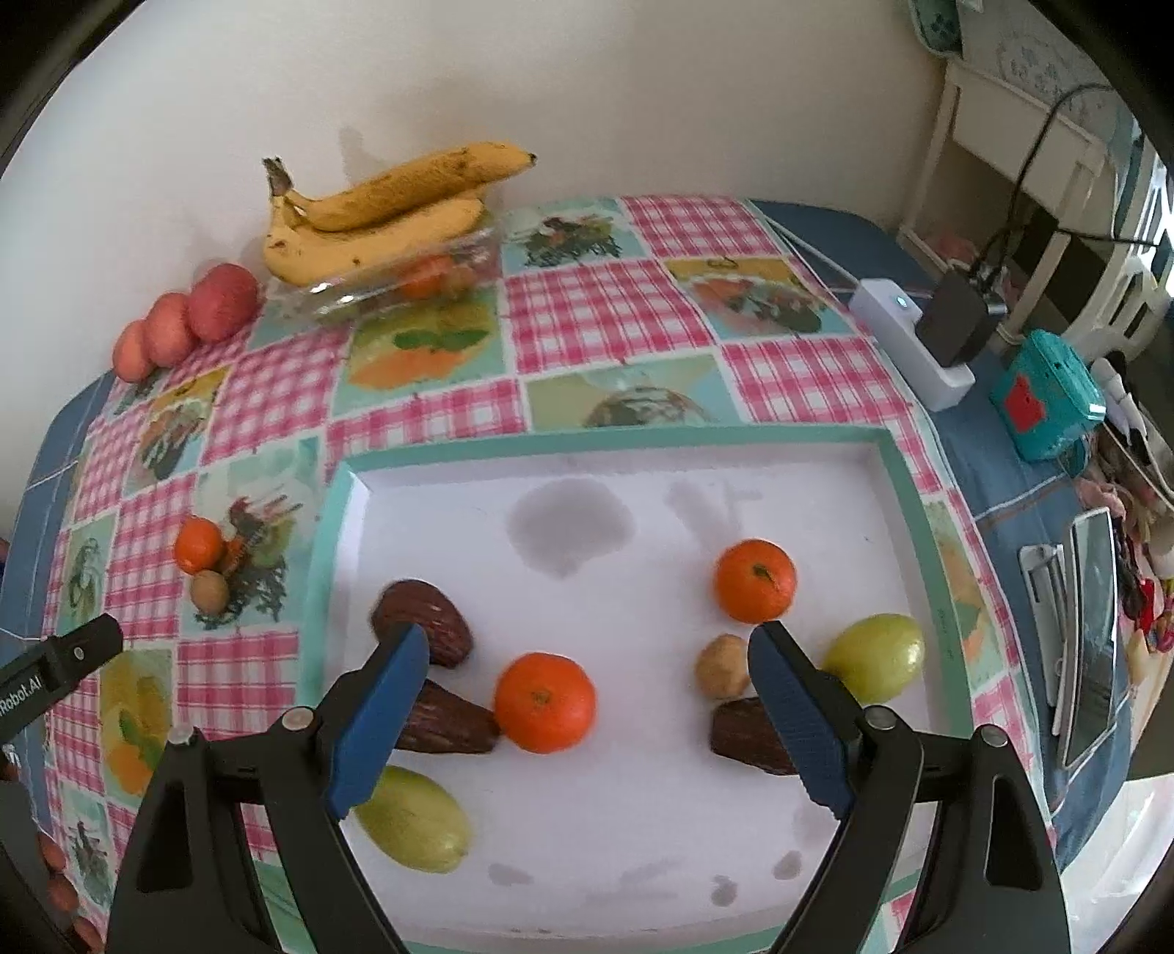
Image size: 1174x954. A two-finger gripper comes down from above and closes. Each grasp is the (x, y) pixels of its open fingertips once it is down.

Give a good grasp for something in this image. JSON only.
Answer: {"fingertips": [[522, 773], [570, 636]]}

